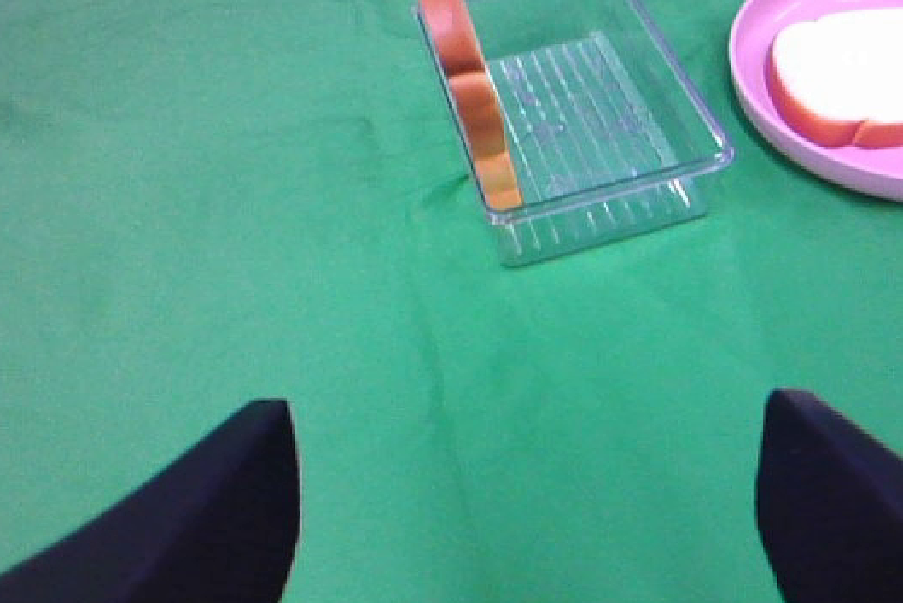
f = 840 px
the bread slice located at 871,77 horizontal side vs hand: Right.
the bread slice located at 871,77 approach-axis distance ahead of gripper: 39 centimeters.
